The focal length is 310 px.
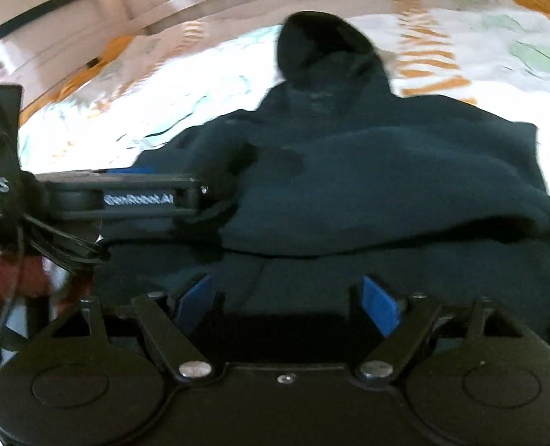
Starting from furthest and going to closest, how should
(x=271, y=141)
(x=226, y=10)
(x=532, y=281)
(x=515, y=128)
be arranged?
1. (x=226, y=10)
2. (x=271, y=141)
3. (x=515, y=128)
4. (x=532, y=281)

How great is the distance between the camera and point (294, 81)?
384 millimetres

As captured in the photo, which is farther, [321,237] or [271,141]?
[271,141]

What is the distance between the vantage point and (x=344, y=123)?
0.30m

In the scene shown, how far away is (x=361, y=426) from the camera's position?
1.67 inches

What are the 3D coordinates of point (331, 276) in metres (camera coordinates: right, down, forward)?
(0.035, 0.034, 0.186)

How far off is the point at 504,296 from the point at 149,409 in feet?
0.57

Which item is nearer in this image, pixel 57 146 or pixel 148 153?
pixel 148 153

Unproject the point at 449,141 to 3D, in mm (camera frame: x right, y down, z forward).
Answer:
(149, -69, 226)

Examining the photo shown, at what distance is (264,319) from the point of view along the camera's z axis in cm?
17.9

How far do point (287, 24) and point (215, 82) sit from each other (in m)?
0.21

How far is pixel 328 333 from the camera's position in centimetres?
15.6

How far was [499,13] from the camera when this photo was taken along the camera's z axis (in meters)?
0.47

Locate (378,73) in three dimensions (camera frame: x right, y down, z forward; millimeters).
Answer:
(133, -193, 349)

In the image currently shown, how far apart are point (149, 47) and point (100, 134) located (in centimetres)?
69.2

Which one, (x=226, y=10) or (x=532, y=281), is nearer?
(x=532, y=281)

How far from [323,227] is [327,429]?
15.7 cm

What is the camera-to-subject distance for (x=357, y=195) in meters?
0.20

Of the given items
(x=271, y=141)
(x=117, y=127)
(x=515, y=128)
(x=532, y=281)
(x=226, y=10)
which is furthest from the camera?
(x=226, y=10)

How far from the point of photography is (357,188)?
0.660ft

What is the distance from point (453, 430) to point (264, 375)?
3.8cm

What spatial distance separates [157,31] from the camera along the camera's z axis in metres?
1.18

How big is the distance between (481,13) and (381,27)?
0.30 metres
